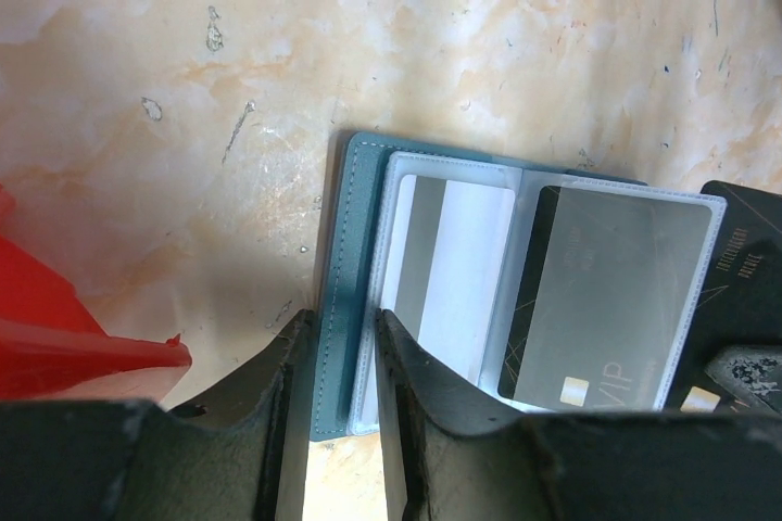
### Please say distance from gripper finger tip until the black credit card located at x=746, y=303. [millimetres] A rough figure will do. Leave out the unit.
133

